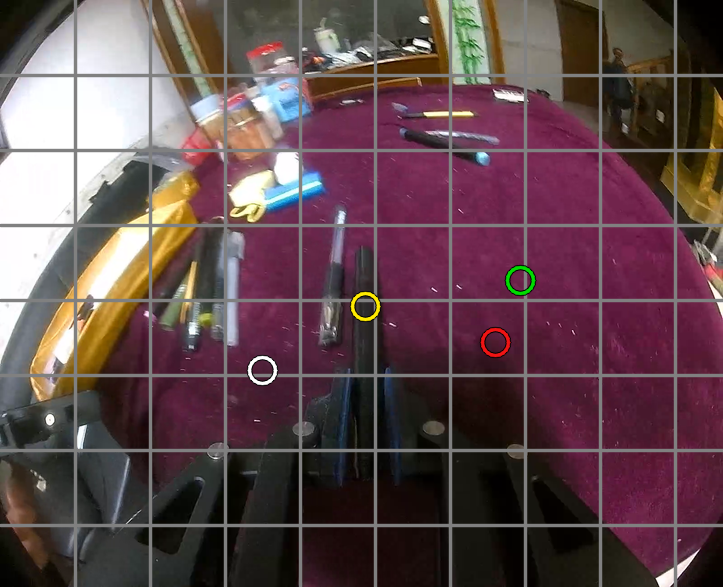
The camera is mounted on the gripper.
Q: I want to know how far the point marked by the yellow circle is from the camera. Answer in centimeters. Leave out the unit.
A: 15.7
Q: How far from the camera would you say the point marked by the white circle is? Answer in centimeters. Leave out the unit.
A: 16.0
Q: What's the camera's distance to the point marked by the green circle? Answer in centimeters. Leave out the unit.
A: 15.5
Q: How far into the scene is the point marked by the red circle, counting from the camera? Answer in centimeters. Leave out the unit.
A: 13.6
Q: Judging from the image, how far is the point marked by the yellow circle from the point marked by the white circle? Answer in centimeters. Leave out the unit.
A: 7.5
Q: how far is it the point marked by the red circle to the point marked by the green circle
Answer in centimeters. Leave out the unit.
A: 4.9
